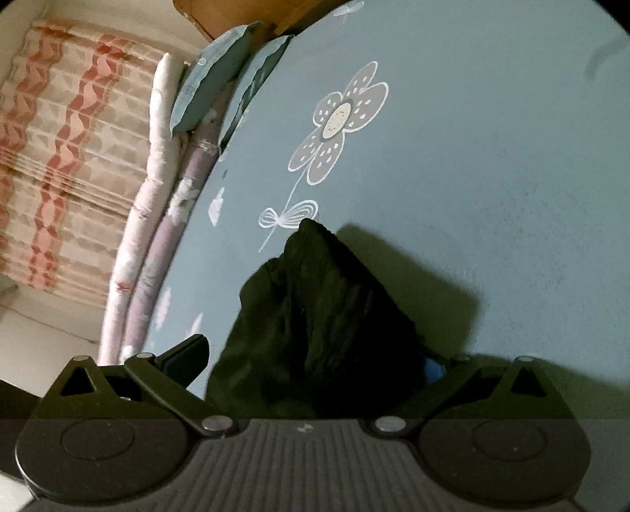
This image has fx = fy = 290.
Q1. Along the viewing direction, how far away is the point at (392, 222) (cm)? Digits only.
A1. 17.2

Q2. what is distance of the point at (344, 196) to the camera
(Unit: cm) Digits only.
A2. 22.2

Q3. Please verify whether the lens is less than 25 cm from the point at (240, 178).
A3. nope

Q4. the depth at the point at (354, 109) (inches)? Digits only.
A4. 10.0

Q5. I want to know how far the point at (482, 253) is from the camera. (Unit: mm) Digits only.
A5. 116

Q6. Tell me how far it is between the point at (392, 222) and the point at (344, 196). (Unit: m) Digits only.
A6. 0.062

